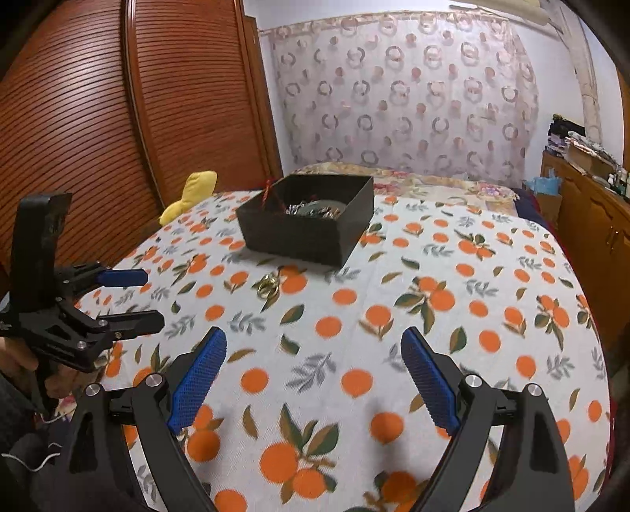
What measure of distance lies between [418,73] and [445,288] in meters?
2.031

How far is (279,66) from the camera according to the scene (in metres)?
1.683

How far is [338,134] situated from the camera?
1943 mm

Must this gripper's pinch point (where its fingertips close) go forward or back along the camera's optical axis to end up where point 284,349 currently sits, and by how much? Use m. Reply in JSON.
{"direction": "forward", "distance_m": 0.049}

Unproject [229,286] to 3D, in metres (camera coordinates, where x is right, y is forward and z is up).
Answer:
(-0.089, 0.248, -0.022)

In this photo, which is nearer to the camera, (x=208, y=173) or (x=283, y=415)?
(x=283, y=415)

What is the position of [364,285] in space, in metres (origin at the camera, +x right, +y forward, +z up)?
(0.047, 0.220, -0.018)

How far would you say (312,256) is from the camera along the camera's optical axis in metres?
0.252

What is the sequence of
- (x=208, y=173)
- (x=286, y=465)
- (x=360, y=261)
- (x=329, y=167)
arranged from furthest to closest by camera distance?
(x=329, y=167) → (x=208, y=173) → (x=360, y=261) → (x=286, y=465)

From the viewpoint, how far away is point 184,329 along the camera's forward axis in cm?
20.4

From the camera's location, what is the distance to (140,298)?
0.253 m

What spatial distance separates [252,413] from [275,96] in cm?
245.8

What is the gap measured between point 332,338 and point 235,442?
10.6cm

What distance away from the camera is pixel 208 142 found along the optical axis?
0.942 metres

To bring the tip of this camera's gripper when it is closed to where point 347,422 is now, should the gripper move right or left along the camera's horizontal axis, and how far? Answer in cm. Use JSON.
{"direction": "right", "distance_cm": 2.0}

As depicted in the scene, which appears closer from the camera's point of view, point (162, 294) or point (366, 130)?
point (162, 294)

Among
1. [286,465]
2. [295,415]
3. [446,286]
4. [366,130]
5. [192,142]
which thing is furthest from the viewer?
[366,130]

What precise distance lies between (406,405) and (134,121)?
3.528 ft

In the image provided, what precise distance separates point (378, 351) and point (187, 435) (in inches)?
6.01

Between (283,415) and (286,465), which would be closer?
(286,465)

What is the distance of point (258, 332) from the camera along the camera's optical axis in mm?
195

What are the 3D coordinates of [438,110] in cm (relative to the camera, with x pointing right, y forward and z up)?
(100.0, 145.3, 123.7)

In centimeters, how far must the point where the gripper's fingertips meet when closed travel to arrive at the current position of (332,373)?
4.8

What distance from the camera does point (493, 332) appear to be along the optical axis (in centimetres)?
15.2

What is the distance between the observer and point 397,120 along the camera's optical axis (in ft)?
5.440

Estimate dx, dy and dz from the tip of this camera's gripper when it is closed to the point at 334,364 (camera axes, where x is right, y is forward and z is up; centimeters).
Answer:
(1.4, 3.3, -3.3)

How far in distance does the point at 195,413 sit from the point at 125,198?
941mm
